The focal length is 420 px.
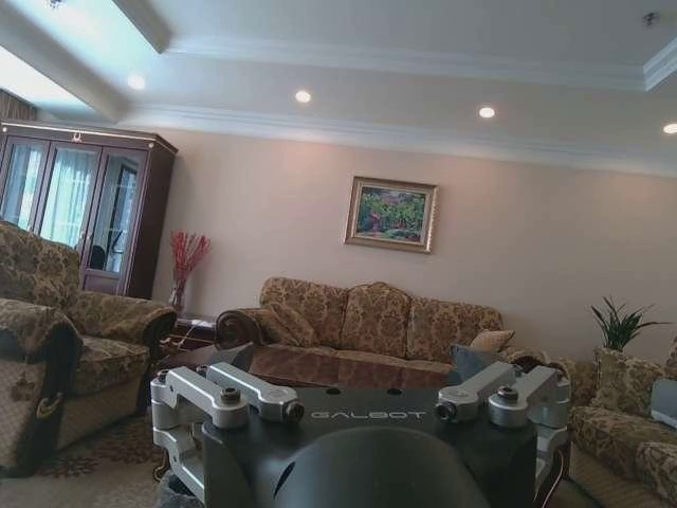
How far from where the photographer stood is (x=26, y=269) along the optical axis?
2.198 metres

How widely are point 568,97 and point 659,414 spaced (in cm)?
221.4

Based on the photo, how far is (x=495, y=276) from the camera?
12.206 ft

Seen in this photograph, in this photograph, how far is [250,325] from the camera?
2.962m

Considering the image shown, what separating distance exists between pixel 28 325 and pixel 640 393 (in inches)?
114.08

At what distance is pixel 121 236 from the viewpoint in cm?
375.3

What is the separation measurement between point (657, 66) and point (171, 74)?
11.759 feet

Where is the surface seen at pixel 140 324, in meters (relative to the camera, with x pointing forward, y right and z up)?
(2.366, -1.109, -0.387)

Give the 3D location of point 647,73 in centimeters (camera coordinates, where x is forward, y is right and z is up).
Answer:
(273.5, 209.5, 122.3)

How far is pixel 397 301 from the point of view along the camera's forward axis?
352.1 cm

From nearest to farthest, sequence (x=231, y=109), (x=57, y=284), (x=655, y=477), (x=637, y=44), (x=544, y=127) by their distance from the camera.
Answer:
(x=655, y=477) < (x=57, y=284) < (x=637, y=44) < (x=544, y=127) < (x=231, y=109)

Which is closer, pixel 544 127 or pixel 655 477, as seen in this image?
pixel 655 477

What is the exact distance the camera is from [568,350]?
3.561 metres

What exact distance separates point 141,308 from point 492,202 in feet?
9.971

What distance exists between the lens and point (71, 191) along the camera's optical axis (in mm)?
3798

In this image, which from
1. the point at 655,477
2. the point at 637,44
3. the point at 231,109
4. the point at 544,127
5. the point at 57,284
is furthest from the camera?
the point at 231,109

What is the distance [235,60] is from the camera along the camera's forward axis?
10.353 feet

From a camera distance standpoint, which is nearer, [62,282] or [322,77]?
[62,282]

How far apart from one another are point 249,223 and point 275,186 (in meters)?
0.439

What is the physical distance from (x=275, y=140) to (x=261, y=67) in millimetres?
902

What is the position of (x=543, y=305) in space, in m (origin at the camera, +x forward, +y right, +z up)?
(3.653, 1.859, -0.429)

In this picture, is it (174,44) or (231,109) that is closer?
(174,44)

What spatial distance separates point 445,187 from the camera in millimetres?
3853
